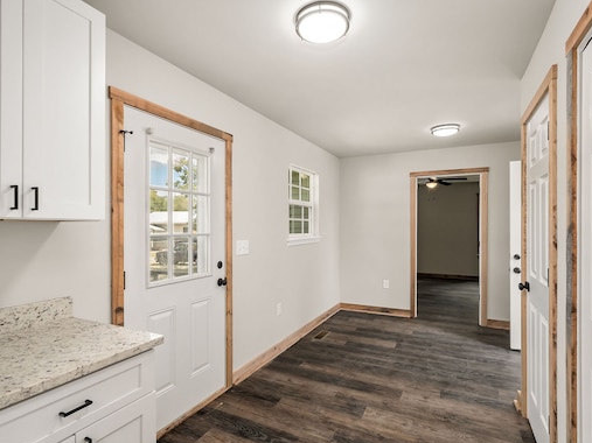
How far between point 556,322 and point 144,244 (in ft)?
7.12

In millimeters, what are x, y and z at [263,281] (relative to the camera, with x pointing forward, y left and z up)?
(3376, 311, -573)

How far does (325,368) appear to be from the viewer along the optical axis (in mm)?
3201

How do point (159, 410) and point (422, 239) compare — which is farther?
point (422, 239)

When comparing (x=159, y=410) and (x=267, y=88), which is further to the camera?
(x=267, y=88)

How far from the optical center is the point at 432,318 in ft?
16.2

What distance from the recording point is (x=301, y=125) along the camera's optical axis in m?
3.76

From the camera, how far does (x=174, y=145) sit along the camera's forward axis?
235cm

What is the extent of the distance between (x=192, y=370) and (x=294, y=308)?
5.55 feet

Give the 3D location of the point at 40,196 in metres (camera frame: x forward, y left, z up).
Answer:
(1.29, 0.93, 0.09)

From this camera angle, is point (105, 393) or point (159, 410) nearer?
point (105, 393)

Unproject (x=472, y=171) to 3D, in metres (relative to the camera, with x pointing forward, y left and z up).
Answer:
(4.69, -2.28, 0.64)

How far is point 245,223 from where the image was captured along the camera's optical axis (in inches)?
122

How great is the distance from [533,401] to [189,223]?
8.13 feet

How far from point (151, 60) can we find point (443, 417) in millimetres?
2981

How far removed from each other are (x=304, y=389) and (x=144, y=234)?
1714 mm

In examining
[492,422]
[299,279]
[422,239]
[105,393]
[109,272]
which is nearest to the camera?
[105,393]

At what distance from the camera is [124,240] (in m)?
1.99

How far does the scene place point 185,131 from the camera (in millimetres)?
2434

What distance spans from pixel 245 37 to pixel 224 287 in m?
1.76

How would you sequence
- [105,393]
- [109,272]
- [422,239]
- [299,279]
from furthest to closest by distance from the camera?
[422,239] > [299,279] > [109,272] > [105,393]

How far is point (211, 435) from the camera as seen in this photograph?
7.16ft

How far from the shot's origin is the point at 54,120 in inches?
53.2
